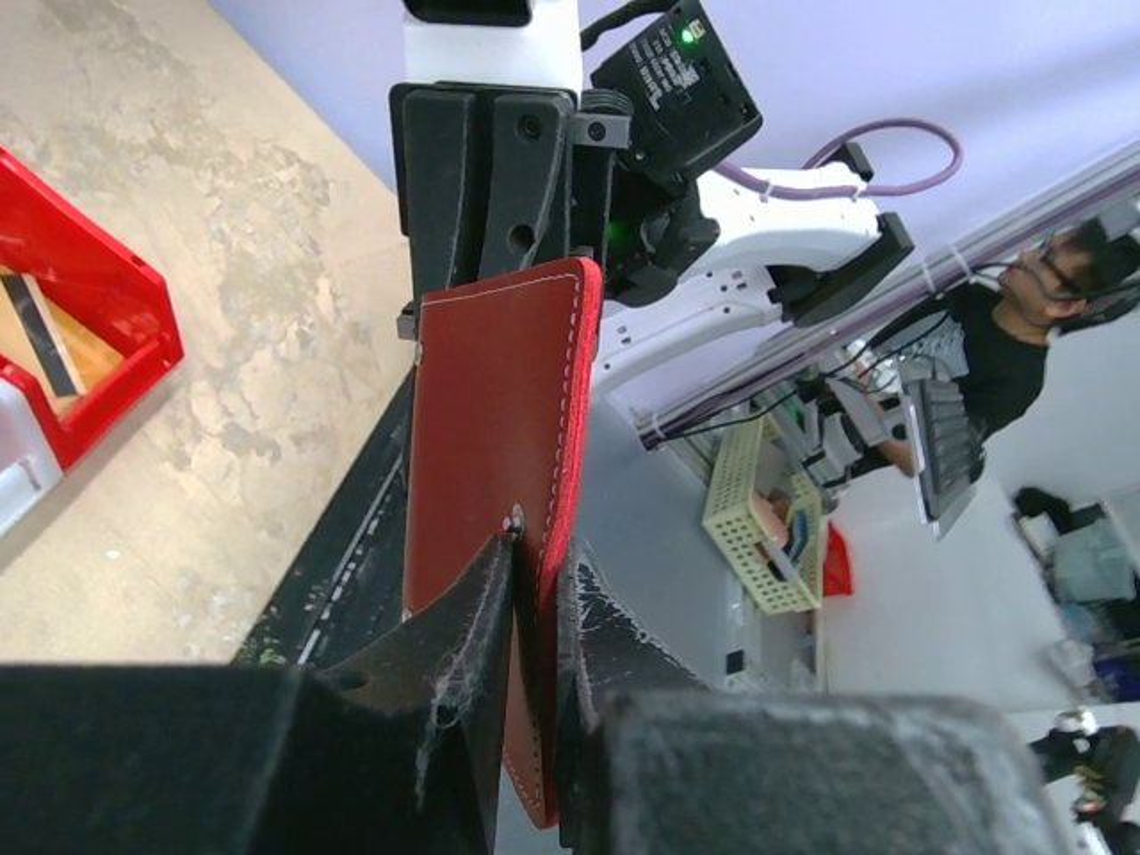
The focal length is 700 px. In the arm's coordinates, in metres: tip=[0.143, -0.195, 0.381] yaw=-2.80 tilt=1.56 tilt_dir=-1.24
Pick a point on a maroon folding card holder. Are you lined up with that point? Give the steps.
Maroon folding card holder: pixel (501, 405)
Going straight down, the gripper lands at: (17, 834)
Gap right in the picture ≈ -0.021 m (measured in the arm's xy plane; from this camera angle, the point appears right of the landing spot)
Gap up in the picture ≈ 0.020 m
Picture right, in the arm's axes = (cos(yaw), sin(yaw)) = (cos(-2.80), sin(-2.80)) = (-0.942, -0.335)
Picture up, in the arm's axes = (-sin(yaw), cos(yaw)) = (0.335, -0.942)
Move = gap right × picture right + gap up × picture up = -0.021 × (-0.942, -0.335) + 0.020 × (0.335, -0.942) = (0.026, -0.012) m
New position = tip + move = (0.143, -0.195) + (0.026, -0.012) = (0.169, -0.207) m
Length of the move = √(0.026² + (-0.012)²) = 0.029 m
Lined up (within 0.02 m)? 0.029 ≥ 0.02, so no
